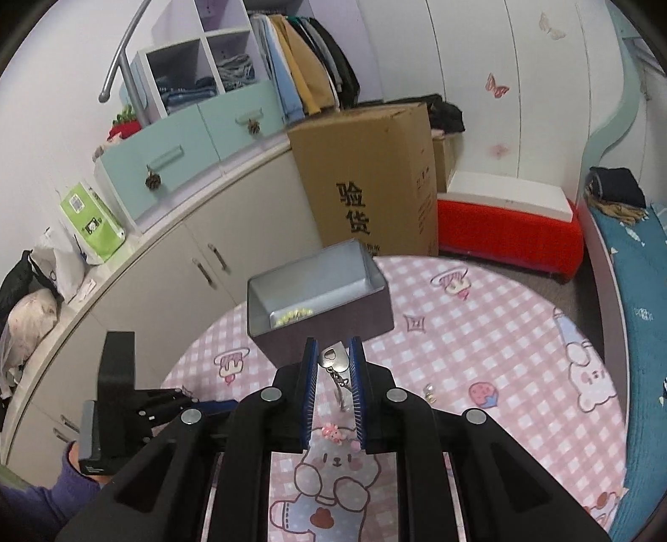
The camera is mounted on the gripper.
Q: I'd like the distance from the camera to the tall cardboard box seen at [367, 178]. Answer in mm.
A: Around 832 millimeters
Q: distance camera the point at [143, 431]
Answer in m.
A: Around 0.146 meters
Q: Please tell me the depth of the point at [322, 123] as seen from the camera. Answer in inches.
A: Around 30.9 inches
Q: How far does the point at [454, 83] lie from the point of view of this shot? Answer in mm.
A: Around 952 millimeters
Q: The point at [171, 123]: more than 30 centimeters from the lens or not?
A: Yes
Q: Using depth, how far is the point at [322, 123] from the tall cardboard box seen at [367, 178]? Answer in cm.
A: Around 24.4 centimeters
